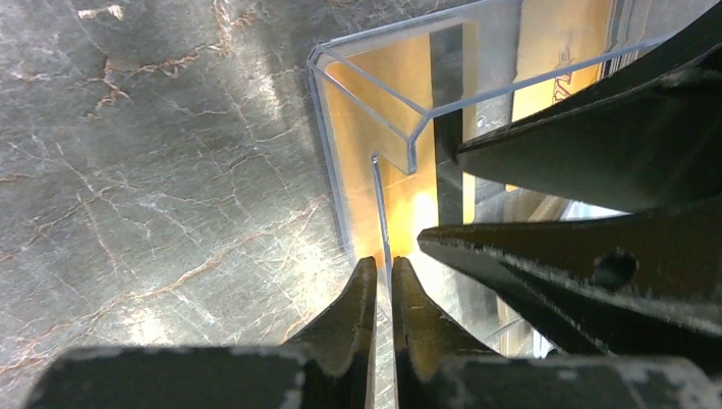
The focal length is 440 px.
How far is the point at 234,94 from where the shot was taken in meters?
0.13

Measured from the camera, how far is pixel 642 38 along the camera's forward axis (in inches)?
7.49

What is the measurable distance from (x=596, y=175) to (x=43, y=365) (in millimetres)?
186

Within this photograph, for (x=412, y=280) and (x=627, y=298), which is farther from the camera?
(x=412, y=280)

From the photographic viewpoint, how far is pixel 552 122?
0.400 feet

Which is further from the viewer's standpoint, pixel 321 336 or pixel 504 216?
pixel 504 216

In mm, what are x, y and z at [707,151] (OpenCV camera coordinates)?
(86, -13, 104)

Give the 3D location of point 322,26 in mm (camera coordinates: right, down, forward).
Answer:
(-11, -53, 134)

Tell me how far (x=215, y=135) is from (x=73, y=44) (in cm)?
4.0

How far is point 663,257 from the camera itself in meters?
0.07

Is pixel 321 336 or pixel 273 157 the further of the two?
pixel 273 157

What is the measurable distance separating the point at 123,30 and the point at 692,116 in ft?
0.46

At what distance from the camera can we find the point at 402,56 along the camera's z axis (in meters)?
0.15

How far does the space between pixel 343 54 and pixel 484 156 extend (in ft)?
0.19

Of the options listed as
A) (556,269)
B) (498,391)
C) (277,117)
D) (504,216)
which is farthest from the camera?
(504,216)

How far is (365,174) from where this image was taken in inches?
6.61

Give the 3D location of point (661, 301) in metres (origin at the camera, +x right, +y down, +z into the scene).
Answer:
(0.050, 0.016, 0.070)

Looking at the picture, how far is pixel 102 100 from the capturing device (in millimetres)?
118

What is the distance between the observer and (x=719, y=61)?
87 millimetres

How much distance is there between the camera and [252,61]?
130 mm

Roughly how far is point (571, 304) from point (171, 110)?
0.380 ft

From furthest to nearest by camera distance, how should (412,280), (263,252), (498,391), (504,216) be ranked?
1. (504,216)
2. (263,252)
3. (412,280)
4. (498,391)
